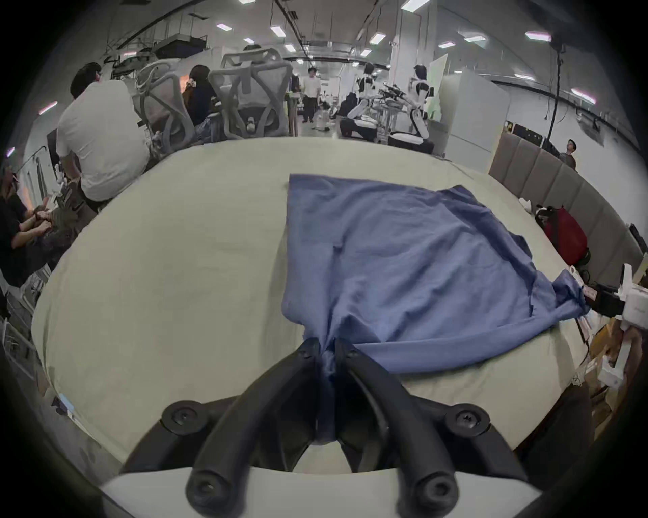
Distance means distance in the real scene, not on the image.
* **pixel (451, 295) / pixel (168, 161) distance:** 120.1 centimeters
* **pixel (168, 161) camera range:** 67.7 centimeters
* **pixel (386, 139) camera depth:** 303.6 centimeters
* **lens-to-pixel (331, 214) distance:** 33.1 centimeters
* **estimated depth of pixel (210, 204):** 35.8 centimeters
